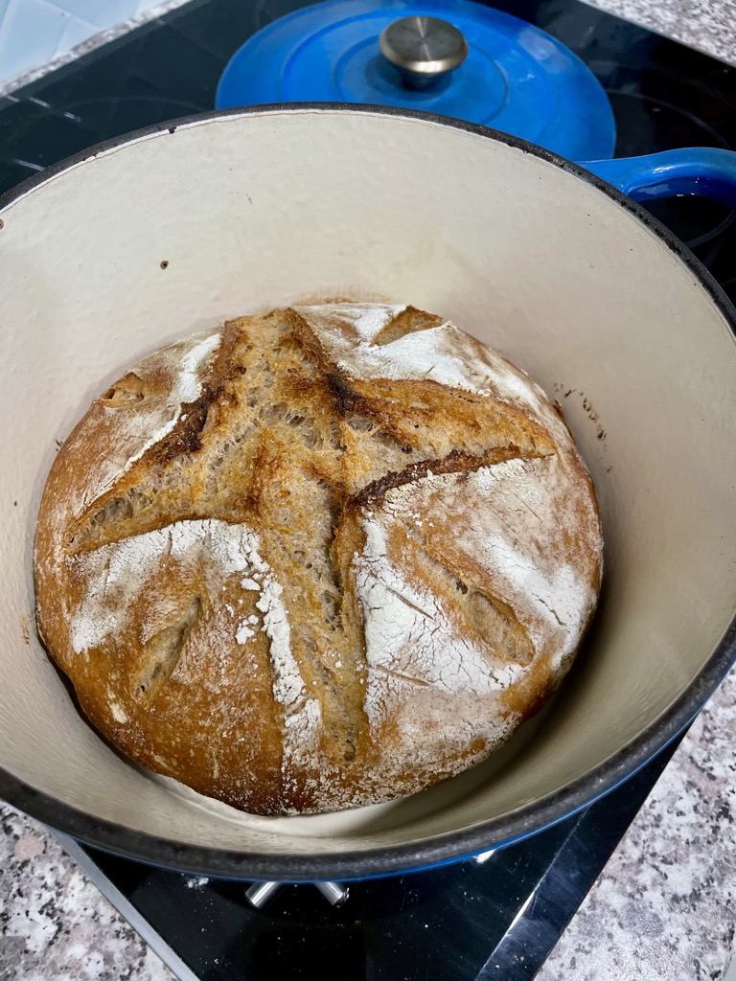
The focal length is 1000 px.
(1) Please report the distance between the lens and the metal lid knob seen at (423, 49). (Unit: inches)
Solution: 21.2 inches
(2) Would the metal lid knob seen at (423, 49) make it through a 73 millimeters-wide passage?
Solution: Yes
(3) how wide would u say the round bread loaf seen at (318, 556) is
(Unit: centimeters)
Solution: 21.7 centimeters
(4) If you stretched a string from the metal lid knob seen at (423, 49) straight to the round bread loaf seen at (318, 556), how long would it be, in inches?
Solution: 12.2 inches
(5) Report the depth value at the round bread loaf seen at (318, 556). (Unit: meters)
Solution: 0.380 meters
